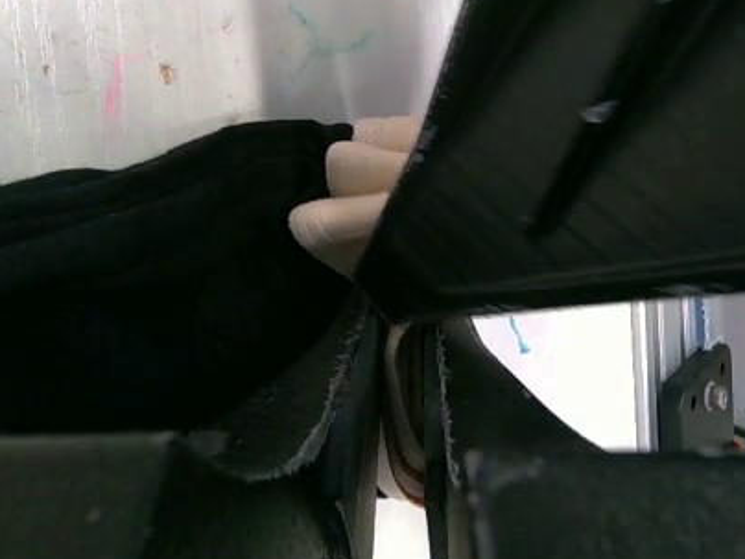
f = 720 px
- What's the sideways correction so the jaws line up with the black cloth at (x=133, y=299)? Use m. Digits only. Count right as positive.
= -0.043
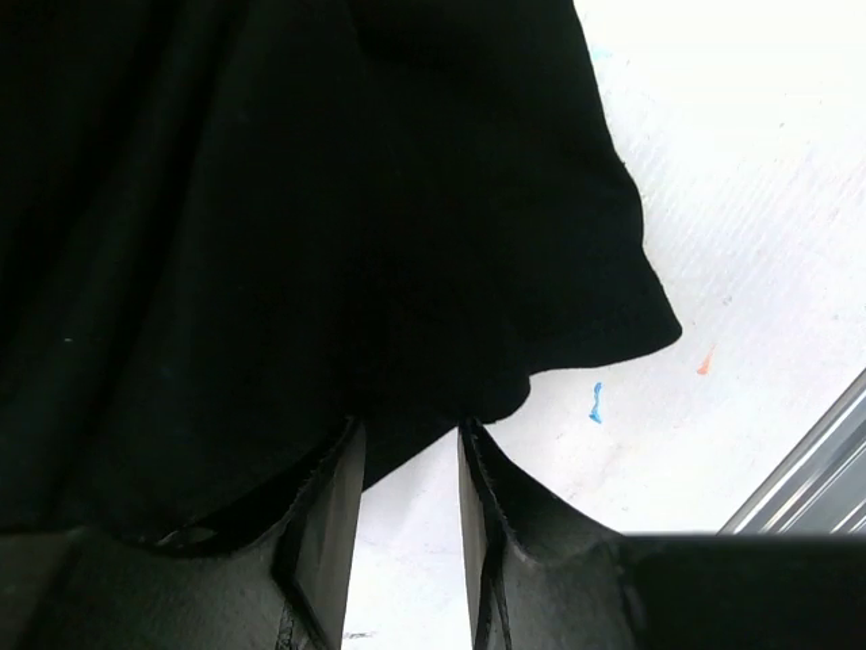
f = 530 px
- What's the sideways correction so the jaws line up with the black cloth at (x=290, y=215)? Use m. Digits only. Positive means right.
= -0.029
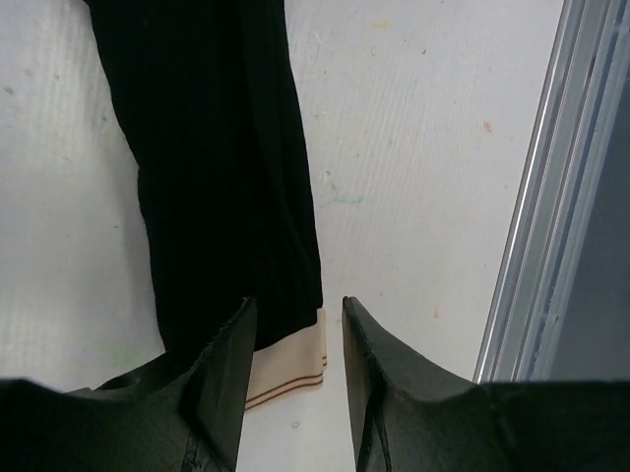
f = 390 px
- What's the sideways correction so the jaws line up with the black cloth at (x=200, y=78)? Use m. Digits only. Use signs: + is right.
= -0.039
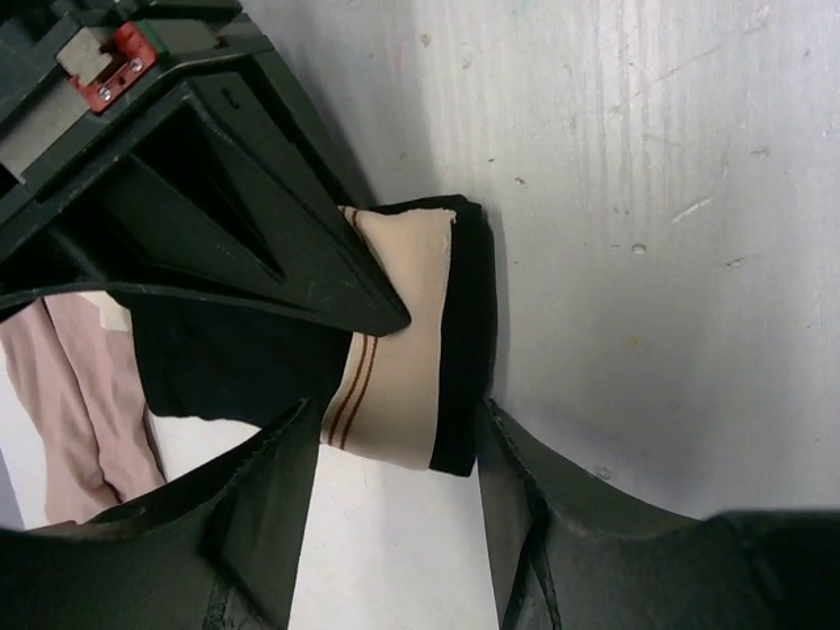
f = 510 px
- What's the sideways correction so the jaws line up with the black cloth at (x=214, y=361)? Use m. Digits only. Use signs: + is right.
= -0.081
